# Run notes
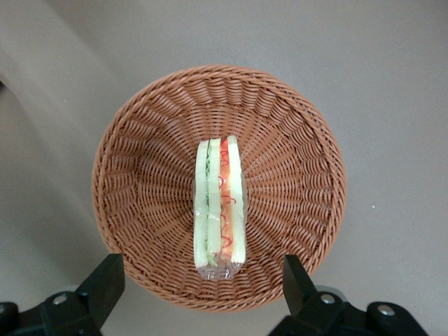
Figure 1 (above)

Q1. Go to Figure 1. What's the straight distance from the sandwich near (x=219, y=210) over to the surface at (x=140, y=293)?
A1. approx. 22.1 cm

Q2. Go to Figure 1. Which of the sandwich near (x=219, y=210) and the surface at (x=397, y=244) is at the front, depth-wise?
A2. the sandwich near (x=219, y=210)

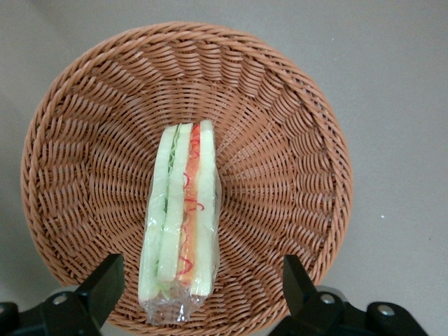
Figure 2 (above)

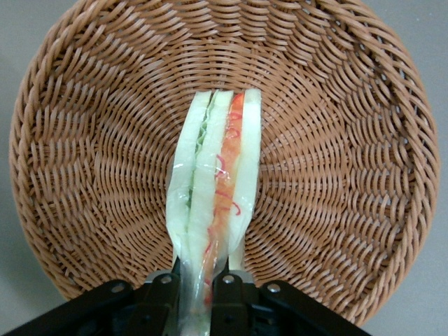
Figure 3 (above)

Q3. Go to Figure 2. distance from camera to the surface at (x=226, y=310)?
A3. approx. 27.3 cm

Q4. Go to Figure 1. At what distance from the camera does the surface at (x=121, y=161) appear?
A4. approx. 32.5 cm

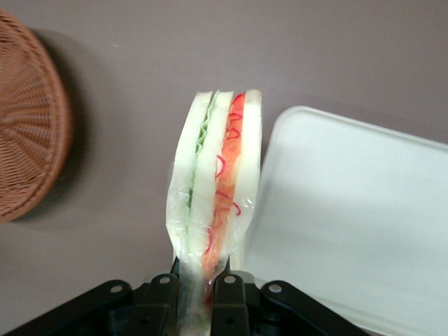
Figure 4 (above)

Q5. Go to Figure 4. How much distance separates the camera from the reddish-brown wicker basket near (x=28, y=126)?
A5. approx. 38.6 cm

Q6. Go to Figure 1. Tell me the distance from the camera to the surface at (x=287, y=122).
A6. approx. 32.0 cm

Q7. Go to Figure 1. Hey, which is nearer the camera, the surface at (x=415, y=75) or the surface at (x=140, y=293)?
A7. the surface at (x=415, y=75)

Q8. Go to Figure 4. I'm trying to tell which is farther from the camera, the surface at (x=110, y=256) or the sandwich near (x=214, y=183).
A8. the surface at (x=110, y=256)

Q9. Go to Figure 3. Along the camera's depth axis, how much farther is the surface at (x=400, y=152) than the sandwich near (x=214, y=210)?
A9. approx. 3.3 cm

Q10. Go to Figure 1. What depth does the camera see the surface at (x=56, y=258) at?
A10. approx. 38.6 cm

